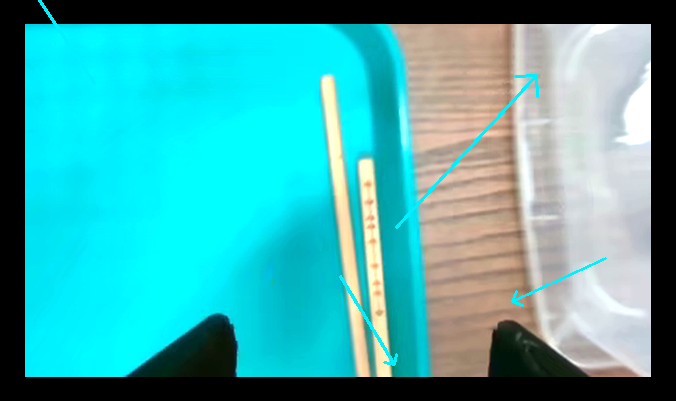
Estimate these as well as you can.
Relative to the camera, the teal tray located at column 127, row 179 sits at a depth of 21.9 centimeters.
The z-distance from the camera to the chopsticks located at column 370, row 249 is 21.5 centimeters.
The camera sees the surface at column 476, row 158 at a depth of 22.4 centimeters.
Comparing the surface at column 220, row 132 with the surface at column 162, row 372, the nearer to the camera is the surface at column 162, row 372.
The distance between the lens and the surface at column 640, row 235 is 22.4 centimeters.
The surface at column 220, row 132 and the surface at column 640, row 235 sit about 21.8 centimeters from each other.
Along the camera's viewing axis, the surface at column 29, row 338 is 21.8 centimeters out.
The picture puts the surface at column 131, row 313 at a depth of 21.9 centimeters.
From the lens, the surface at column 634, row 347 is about 22.5 centimeters away.
